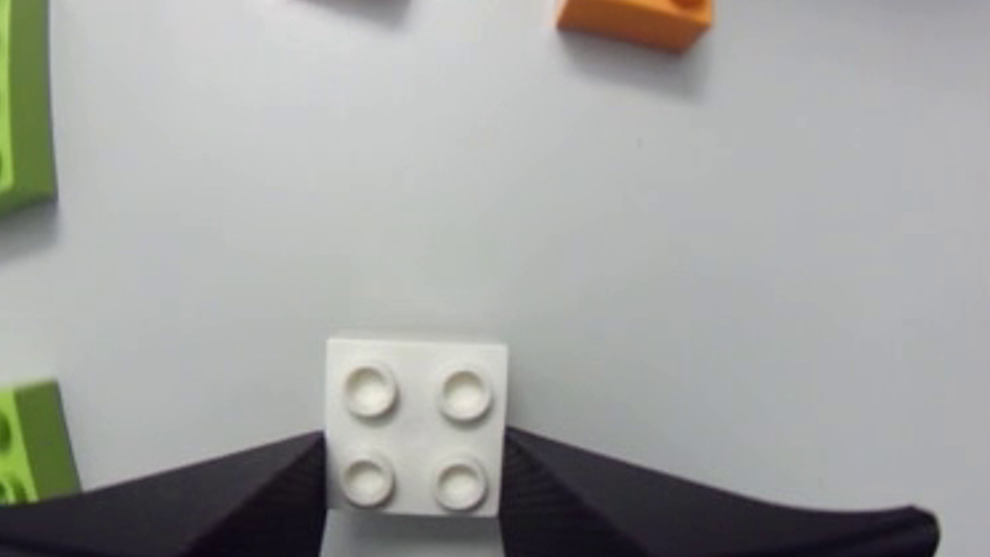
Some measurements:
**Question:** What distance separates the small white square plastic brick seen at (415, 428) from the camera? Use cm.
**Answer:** Around 11.2 cm.

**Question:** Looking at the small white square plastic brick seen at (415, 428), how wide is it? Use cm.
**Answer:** It measures about 3.4 cm.

